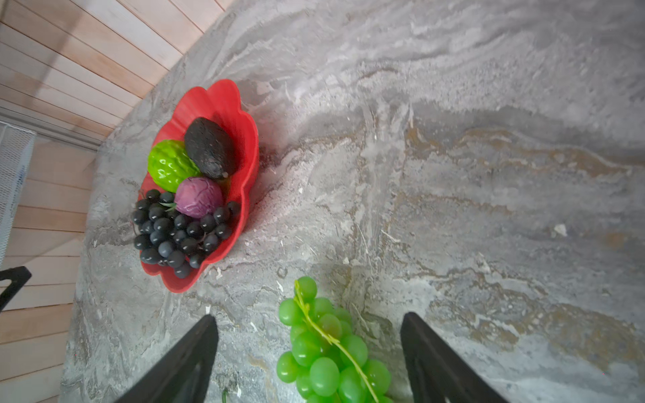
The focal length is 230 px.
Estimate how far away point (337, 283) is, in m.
0.207
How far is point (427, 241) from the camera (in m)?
0.174
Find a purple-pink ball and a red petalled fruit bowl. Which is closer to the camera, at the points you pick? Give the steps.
Purple-pink ball: at (198, 196), depth ≈ 27.1 cm
Red petalled fruit bowl: at (216, 104), depth ≈ 30.9 cm
Comparison: 27.1 < 30.9
Closer to the camera: purple-pink ball
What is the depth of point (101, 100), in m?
0.614
